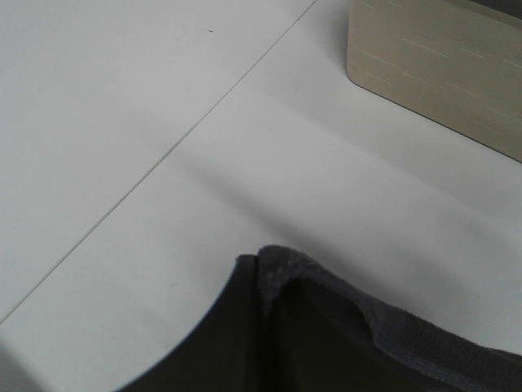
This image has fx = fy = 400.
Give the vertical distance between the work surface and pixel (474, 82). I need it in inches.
~3.6 inches.
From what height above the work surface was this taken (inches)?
~18.0 inches.
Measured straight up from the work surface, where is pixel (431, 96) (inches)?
~1.7 inches.
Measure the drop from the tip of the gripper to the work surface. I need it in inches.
~13.1 inches.
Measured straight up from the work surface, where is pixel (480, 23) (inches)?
~6.4 inches.
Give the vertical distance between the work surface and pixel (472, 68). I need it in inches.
~4.3 inches.
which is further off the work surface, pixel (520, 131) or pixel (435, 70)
Pixel (435, 70).
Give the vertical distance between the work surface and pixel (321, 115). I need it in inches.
~0.0 inches.
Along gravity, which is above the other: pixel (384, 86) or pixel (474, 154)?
Pixel (384, 86).
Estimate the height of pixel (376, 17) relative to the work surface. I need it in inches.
~4.8 inches.
